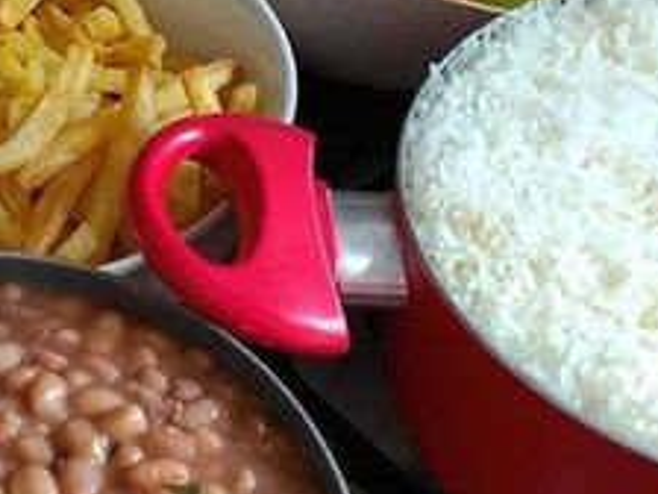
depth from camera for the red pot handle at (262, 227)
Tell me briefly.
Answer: The range from the camera to the red pot handle at (262, 227) is 718 mm.
